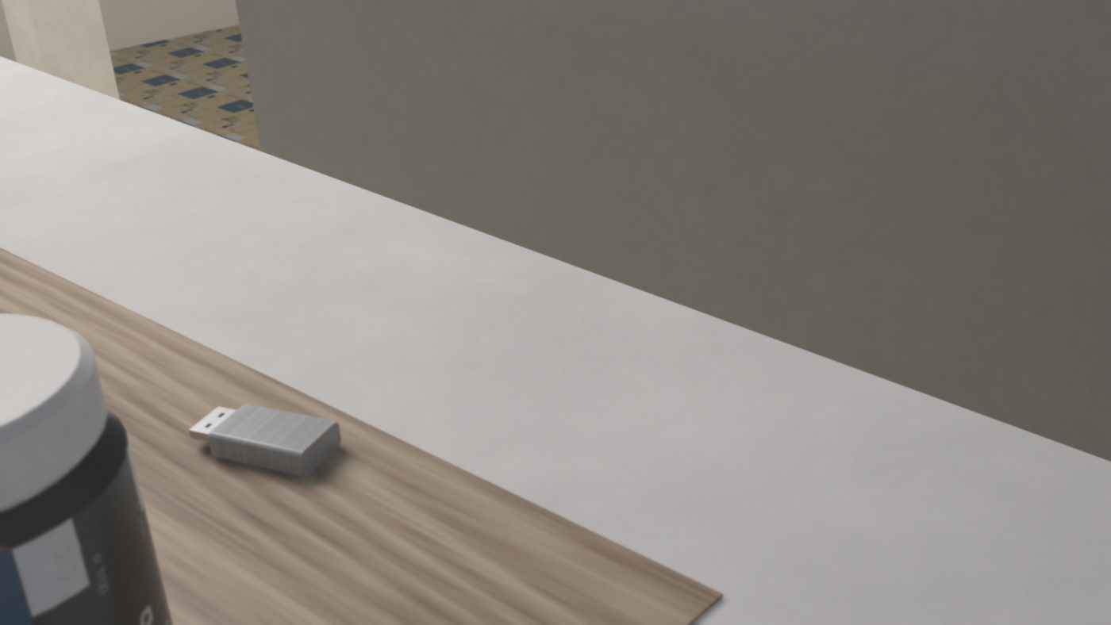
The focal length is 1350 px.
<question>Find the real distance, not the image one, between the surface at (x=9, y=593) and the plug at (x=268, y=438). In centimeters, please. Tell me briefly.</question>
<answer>15.7 cm</answer>
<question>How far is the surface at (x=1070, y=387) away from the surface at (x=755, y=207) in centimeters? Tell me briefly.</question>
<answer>~19.1 cm</answer>
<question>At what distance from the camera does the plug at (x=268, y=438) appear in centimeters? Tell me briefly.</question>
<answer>Estimated at 38.2 cm.</answer>
